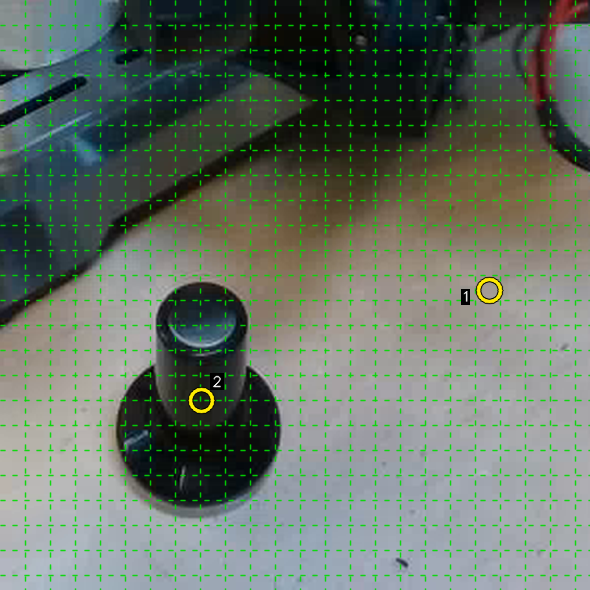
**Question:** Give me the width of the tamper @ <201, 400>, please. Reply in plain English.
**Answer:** The tamper @ <201, 400> is approximately 1.8 in in width.

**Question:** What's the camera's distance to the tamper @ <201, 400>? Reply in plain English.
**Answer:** The tamper @ <201, 400> is at a depth of 13.2 in.

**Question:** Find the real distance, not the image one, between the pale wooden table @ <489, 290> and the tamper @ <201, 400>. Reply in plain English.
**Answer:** Measured point to point, the pale wooden table @ <489, 290> and the tamper @ <201, 400> are 5.0 in apart.

